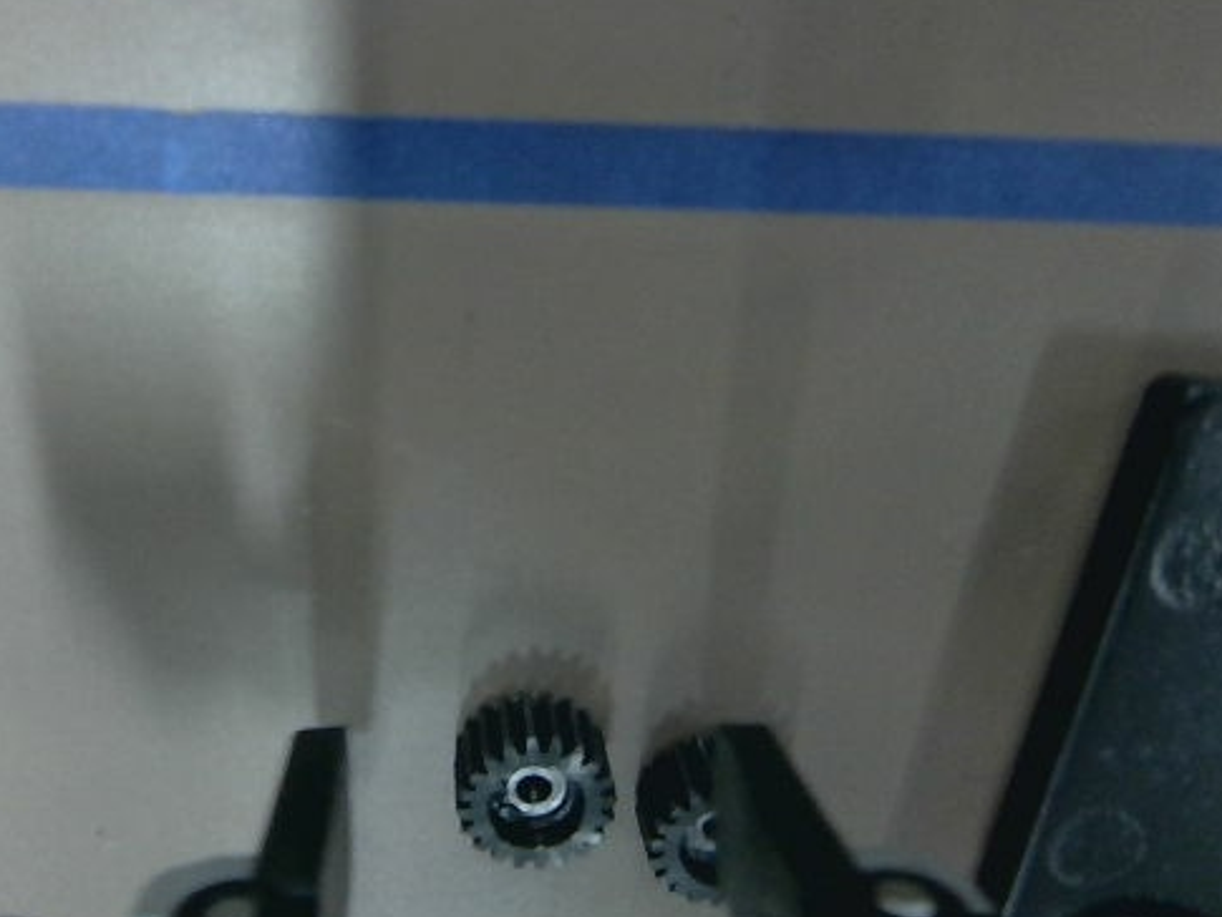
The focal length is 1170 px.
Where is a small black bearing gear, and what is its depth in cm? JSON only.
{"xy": [530, 751], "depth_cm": 15.7}
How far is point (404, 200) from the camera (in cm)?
14.0
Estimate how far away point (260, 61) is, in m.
0.13
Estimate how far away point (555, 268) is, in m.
0.14
